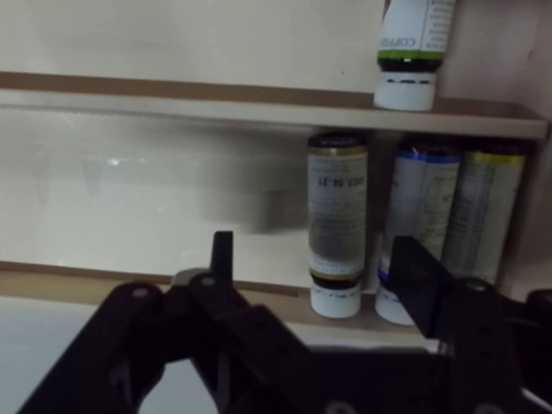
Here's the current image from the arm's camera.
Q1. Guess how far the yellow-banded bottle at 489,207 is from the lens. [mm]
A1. 164 mm

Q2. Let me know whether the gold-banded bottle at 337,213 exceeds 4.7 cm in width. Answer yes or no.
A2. no

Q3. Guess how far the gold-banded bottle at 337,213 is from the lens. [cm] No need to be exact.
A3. 17 cm

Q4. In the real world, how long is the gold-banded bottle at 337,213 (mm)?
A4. 81 mm

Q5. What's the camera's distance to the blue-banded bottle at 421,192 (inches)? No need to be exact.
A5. 6 in

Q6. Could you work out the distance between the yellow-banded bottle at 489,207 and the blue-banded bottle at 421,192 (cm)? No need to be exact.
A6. 3 cm

